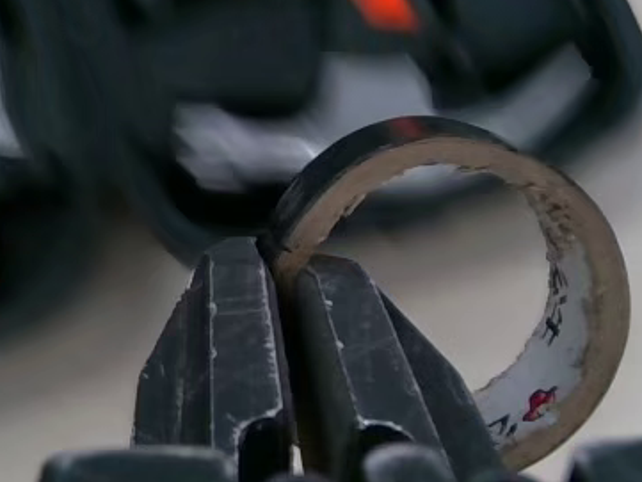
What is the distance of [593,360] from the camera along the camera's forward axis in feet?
0.347

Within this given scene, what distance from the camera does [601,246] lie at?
0.337ft

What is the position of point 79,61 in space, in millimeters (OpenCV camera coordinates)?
(-66, -49, 185)

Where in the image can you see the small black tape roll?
[500, 271]

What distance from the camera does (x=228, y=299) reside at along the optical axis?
0.080 metres

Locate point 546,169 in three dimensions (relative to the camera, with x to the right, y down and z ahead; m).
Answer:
(0.030, -0.010, 0.101)

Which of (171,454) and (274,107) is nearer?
(171,454)

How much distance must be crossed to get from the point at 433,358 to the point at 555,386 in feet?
0.137

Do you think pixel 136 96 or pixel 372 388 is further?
pixel 136 96

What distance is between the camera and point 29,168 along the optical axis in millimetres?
181

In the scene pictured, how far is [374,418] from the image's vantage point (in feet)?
0.212

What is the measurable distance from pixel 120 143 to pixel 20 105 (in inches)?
1.41

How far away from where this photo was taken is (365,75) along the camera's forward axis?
7.55 inches

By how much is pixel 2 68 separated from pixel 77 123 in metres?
0.031

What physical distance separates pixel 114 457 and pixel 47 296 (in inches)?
4.78

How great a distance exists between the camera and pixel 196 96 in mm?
185

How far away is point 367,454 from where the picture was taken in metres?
0.064
